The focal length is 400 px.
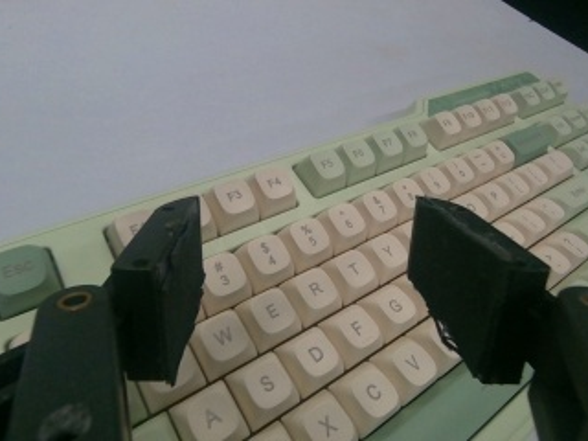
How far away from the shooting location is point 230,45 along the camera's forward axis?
29.4cm

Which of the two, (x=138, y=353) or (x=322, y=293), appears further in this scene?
(x=322, y=293)

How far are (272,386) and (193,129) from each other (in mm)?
158

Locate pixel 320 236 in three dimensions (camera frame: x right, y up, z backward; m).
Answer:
(0.010, -0.006, -0.155)

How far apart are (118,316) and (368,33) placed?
1.162 ft

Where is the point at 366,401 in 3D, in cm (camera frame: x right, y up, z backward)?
(2.2, -5.6, -12.5)

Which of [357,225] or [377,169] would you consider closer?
[357,225]

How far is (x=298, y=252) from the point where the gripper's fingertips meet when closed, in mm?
39

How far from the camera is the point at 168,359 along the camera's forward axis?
0.235ft

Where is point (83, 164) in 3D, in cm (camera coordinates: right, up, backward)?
(-10.6, 2.8, -19.3)

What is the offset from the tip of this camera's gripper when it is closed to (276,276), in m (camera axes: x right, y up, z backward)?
(-0.008, -0.018, -0.031)

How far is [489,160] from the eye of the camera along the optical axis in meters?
0.21

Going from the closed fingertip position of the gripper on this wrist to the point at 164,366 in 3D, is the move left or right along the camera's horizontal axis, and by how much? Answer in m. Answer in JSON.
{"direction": "left", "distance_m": 0.026}

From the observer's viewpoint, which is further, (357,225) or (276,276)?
(357,225)

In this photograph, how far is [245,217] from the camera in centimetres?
15.4

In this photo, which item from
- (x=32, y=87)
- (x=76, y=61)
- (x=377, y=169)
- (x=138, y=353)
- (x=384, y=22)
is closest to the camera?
(x=138, y=353)

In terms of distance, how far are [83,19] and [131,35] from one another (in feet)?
0.12

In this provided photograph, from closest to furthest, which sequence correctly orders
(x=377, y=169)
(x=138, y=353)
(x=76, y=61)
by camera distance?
(x=138, y=353) → (x=377, y=169) → (x=76, y=61)

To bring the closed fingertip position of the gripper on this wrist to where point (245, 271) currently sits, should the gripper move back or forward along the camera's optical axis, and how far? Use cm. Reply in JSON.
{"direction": "forward", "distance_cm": 3.0}

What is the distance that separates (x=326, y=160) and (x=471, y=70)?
0.25m

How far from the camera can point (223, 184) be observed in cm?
15.3

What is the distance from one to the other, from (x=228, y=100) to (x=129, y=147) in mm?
75

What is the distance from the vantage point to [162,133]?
220 millimetres

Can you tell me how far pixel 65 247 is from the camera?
0.431 ft

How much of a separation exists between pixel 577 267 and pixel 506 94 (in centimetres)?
11.4

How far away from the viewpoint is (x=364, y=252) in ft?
0.53

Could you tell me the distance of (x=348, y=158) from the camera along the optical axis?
0.601 ft
